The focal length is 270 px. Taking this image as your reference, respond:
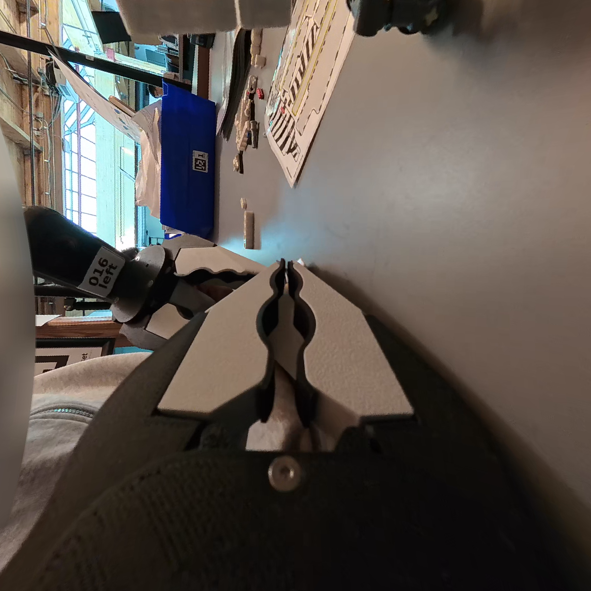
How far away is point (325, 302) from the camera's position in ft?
0.333

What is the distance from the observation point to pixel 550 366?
6.0cm

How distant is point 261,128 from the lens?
254 mm

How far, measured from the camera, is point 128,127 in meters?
1.131

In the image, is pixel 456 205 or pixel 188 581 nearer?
pixel 188 581

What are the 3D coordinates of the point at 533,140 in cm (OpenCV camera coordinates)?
(5.3, -3.5, 6.1)

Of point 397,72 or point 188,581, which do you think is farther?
point 397,72

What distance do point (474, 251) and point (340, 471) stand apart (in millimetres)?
63

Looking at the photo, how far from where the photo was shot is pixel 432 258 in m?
0.085

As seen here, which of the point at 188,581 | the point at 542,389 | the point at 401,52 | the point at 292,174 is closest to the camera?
the point at 188,581

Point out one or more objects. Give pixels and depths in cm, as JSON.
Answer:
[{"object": "blue box", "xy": [187, 162], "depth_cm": 52.9}]

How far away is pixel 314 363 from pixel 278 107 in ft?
0.639

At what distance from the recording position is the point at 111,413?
0.063 m

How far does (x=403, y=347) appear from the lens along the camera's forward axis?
0.275 ft

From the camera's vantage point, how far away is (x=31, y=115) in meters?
4.205

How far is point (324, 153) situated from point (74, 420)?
25.7 cm

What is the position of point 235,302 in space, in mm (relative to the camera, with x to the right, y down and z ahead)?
(-22, 2, 99)

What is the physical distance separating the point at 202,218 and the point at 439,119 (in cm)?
53.5
